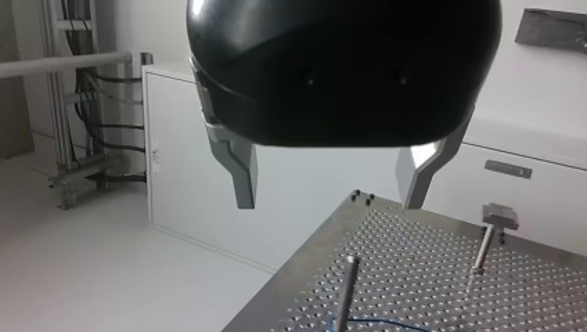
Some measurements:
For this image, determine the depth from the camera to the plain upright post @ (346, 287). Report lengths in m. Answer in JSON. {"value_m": 0.36}
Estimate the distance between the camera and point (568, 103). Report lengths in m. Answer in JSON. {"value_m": 1.27}
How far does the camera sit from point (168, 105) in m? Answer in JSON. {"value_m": 1.60}
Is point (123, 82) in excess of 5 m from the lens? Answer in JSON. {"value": false}
